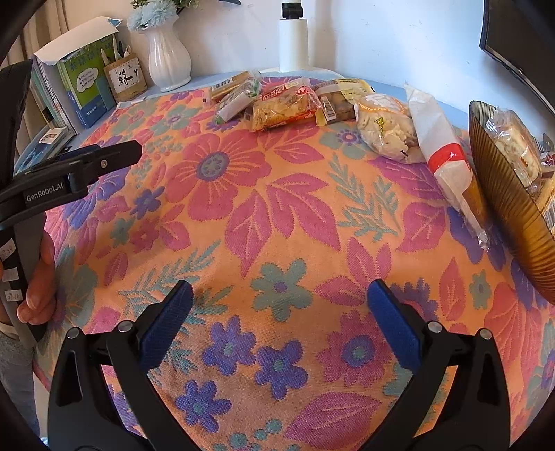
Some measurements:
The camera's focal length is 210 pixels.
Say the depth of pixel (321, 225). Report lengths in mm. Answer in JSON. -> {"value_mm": 138}
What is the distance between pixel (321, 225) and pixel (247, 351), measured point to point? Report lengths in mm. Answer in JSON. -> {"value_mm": 89}
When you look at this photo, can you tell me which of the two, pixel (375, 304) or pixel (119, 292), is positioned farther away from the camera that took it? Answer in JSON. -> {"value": "pixel (119, 292)"}
